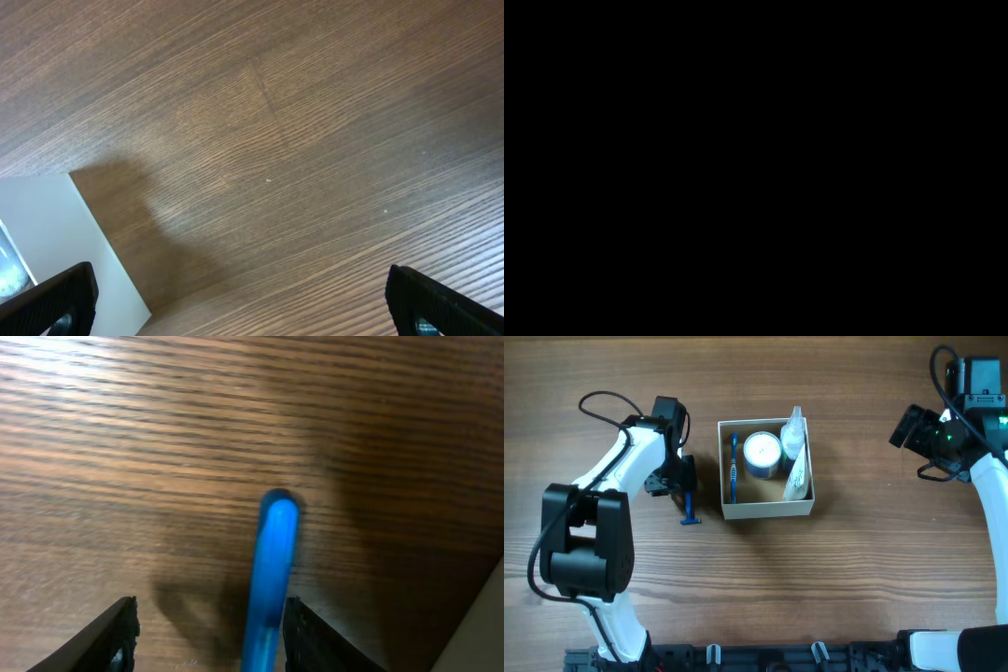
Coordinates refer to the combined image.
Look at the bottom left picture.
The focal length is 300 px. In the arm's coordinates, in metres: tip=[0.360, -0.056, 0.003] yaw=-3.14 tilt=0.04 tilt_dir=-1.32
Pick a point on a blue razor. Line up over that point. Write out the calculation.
Blue razor: pixel (275, 560)
Spot straight below the gripper: (211, 581)
Error right in the image: about 0.020 m
Error up in the image: about 0.016 m
Image right, in the arm's axes = (cos(yaw), sin(yaw)) = (cos(-3.14), sin(-3.14)) = (-1.000, -0.002)
Image up, in the arm's axes = (-sin(yaw), cos(yaw)) = (0.002, -1.000)
Move = error right * image right + error up * image up = 0.020 * (-1.000, -0.002) + 0.016 * (0.002, -1.000) = (-0.020, -0.016) m
New position = tip + move = (0.360, -0.056) + (-0.020, -0.016) = (0.340, -0.072) m
Length of the move = sqrt((-0.020)^2 + (-0.016)^2) = 0.026 m
Lined up to begin with (within 0.02 m)? 0.026 >= 0.02, so no
